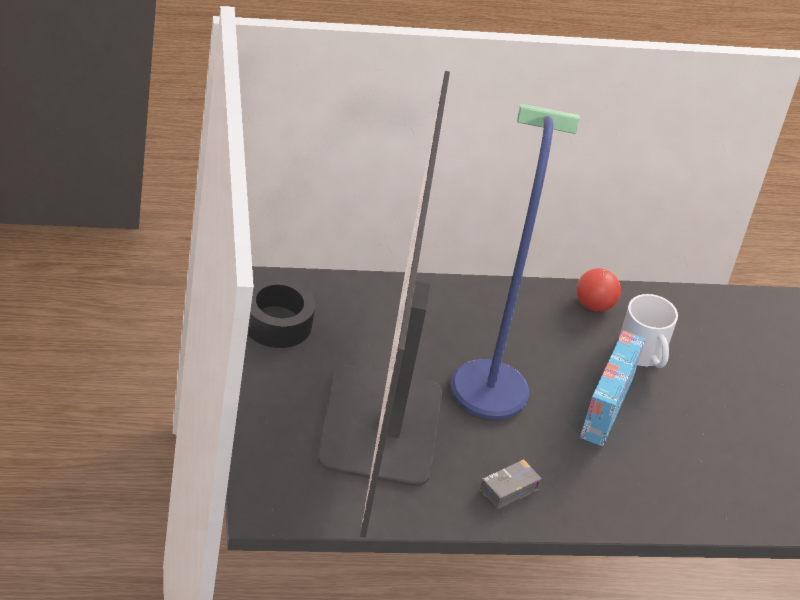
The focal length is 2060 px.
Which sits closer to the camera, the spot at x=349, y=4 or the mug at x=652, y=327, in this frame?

the mug at x=652, y=327

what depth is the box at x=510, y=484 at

around 3.05 m

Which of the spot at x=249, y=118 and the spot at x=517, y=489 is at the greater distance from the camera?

the spot at x=249, y=118

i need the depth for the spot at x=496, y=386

around 3.20 m

